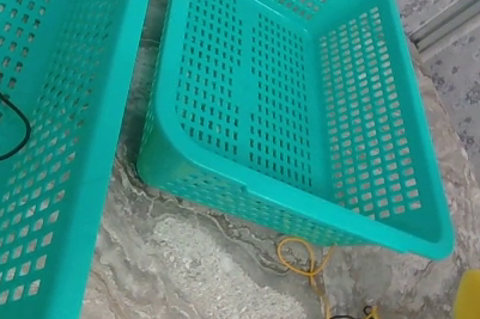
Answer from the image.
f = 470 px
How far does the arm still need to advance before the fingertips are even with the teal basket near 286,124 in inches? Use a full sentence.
In the gripper's forward direction, the gap from the tips to the teal basket near 286,124 measures 14.1 inches.
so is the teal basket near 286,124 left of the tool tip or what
No.
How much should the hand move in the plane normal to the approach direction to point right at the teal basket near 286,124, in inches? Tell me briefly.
It's 2.7 inches to the right and 5.4 inches down.
